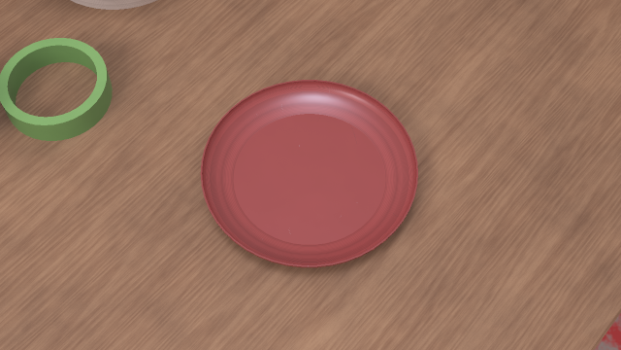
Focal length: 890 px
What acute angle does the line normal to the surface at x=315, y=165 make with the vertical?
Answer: 0°
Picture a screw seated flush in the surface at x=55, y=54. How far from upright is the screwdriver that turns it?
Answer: 90°
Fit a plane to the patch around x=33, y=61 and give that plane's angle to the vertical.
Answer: 0°
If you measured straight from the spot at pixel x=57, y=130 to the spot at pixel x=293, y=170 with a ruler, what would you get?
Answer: 7.9 in
